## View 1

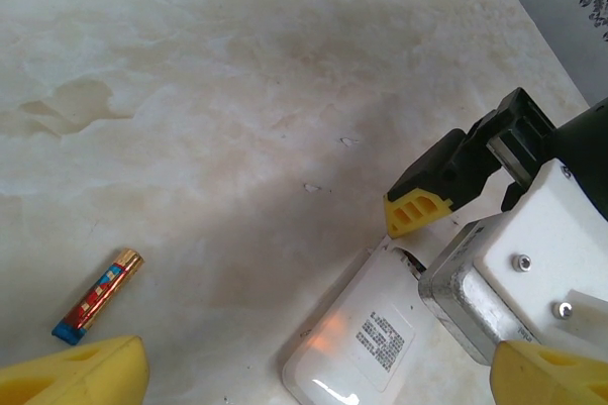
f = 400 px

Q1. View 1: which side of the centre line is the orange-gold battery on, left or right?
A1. left

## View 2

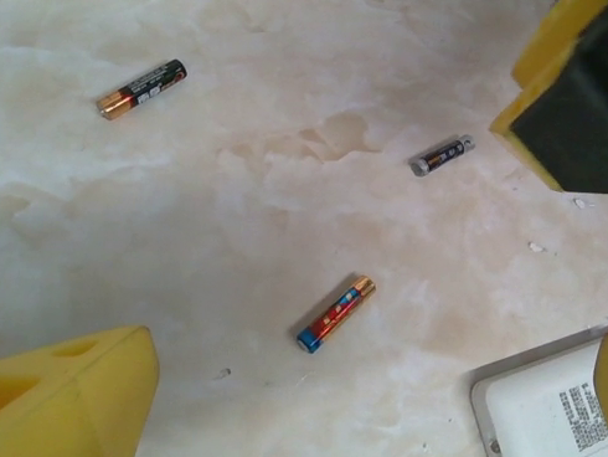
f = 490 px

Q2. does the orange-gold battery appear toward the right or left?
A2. left

